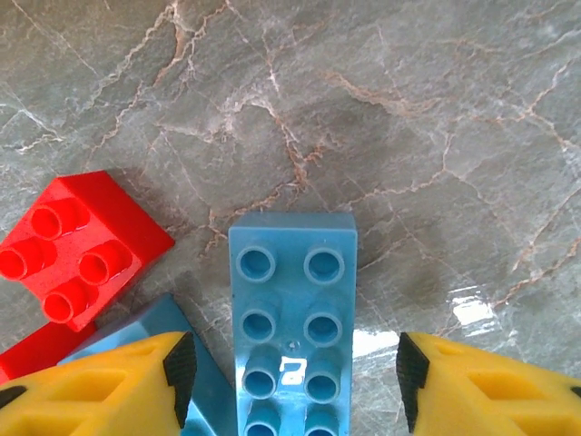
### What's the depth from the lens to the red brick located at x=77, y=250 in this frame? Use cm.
Roughly 9 cm

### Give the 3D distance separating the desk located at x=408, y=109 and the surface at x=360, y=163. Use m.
Roughly 0.02 m

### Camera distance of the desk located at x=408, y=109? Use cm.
Roughly 10 cm

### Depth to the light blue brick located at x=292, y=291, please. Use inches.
Roughly 4 in

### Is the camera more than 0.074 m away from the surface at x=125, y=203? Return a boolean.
True

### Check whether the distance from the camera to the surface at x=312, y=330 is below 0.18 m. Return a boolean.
True

